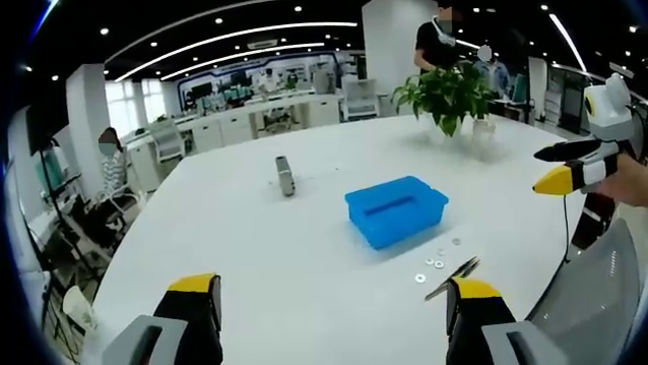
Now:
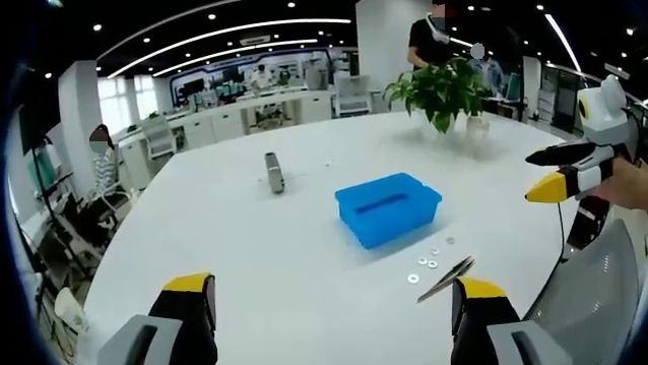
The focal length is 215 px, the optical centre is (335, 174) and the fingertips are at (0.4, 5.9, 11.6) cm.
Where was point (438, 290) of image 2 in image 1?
[443, 289]
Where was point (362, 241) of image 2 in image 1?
[371, 242]
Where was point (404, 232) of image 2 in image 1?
[412, 233]
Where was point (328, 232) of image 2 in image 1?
[337, 234]
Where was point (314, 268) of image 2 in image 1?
[323, 269]
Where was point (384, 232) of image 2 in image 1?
[392, 233]
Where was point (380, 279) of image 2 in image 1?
[388, 278]
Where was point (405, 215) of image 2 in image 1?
[413, 216]
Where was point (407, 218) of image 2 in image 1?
[415, 219]
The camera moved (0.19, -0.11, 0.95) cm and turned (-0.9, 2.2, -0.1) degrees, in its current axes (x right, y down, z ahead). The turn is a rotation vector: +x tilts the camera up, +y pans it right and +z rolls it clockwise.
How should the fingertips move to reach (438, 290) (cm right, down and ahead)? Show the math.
In image 1: (443, 289)
Lens distortion: too large to triangulate
Estimated depth ≈ 24.3 cm
Right of the camera ≈ 14.3 cm
Down from the camera ≈ 16.0 cm
From the fingertips = (right, down, depth) - fingertips = (14.3, 16.0, 24.3) - (0.4, 5.9, 11.6) = (13.9, 10.1, 12.7) cm
Between the fingers? no
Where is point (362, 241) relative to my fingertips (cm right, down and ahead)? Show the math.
In image 1: (371, 242)
Lens distortion: small
Without the rotation = (371, 242) rotated by (0.9, -2.2, 0.1) degrees = (362, 238)
Disparity in y = 238 - 241 = -3 px, too small to triangulate
Estimated depth ≈ 32.7 cm
Right of the camera ≈ 4.2 cm
Down from the camera ≈ 10.6 cm
From the fingertips = (right, down, depth) - fingertips = (4.2, 10.6, 32.7) - (0.4, 5.9, 11.6) = (3.8, 4.7, 21.1) cm
Between the fingers? no
